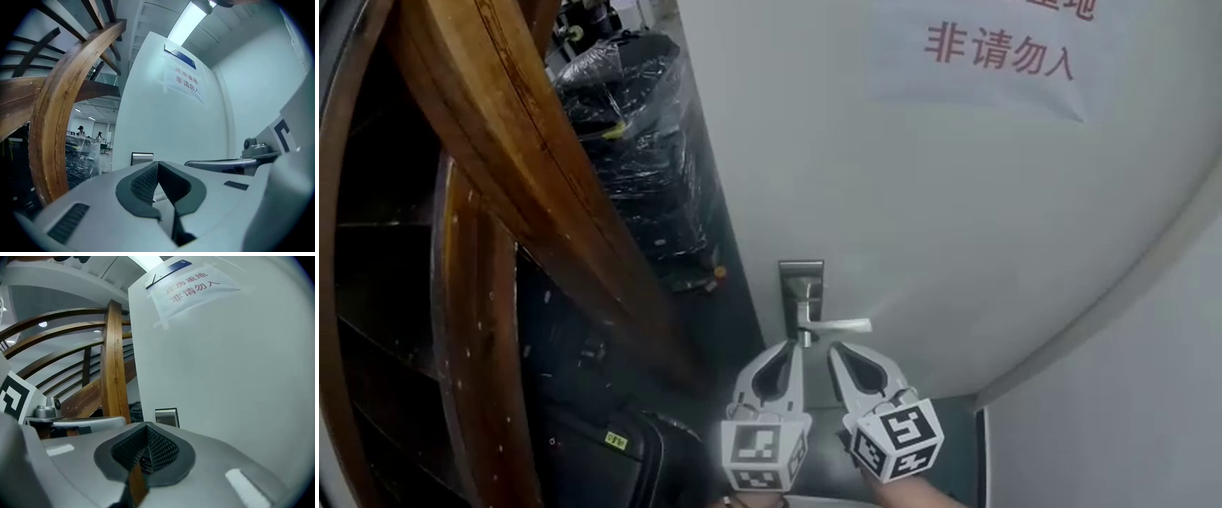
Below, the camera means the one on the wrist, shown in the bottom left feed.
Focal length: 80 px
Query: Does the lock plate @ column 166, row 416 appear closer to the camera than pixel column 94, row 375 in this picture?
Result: Yes.
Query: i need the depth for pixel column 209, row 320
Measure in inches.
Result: Pixel column 209, row 320 is at a depth of 7.4 in.
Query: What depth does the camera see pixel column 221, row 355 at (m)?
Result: Relative to the camera, pixel column 221, row 355 sits at a depth of 0.178 m.
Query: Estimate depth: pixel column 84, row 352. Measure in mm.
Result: Measured from the camera, pixel column 84, row 352 is 1739 mm away.
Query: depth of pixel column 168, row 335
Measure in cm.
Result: Along the camera's viewing axis, pixel column 168, row 335 is 25.4 cm out.
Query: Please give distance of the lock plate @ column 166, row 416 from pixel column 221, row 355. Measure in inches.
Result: The distance separating the lock plate @ column 166, row 416 and pixel column 221, row 355 is roughly 8.9 in.
